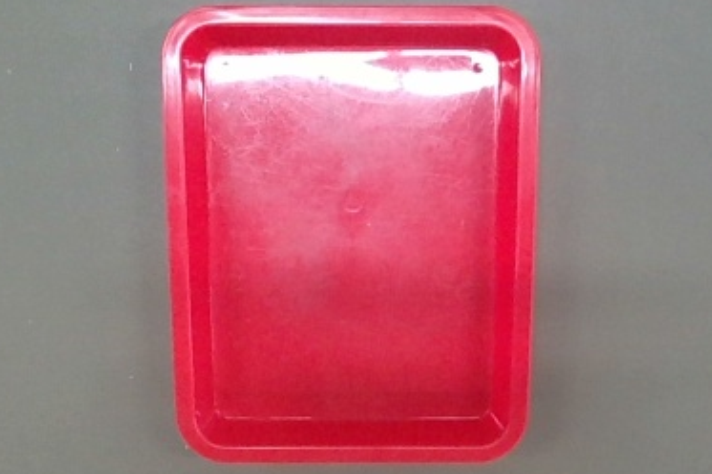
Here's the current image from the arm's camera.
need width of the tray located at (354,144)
26.3 cm
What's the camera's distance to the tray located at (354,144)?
55.5 cm
